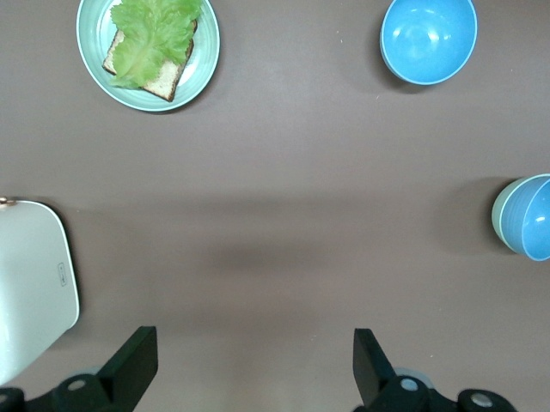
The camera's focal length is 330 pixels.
What is the Euclidean distance between the point at (389, 290) and the pale sage-green bowl at (498, 213)?
a: 33.1 centimeters b: 21.6 centimeters
b: 21.6 centimeters

What is the Euclidean distance between the point at (7, 158) and the point at (137, 288)?
a: 17.5 centimeters b: 29.1 centimeters
b: 29.1 centimeters

What is the Euclidean distance between the point at (15, 39) and the point at (474, 107)?
a: 135.6 centimeters b: 70.3 centimeters c: 36.4 centimeters d: 18.9 centimeters
b: 70.3 centimeters

What is the Euclidean distance between the point at (137, 294) and the point at (246, 276)?
a: 105.2 centimeters b: 59.8 centimeters c: 19.3 centimeters d: 34.0 centimeters
c: 19.3 centimeters

What's the range from the camera to the pale sage-green bowl at (498, 213)?
a: 523.4 centimeters b: 52.7 centimeters c: 243.5 centimeters d: 113.3 centimeters
b: 52.7 centimeters

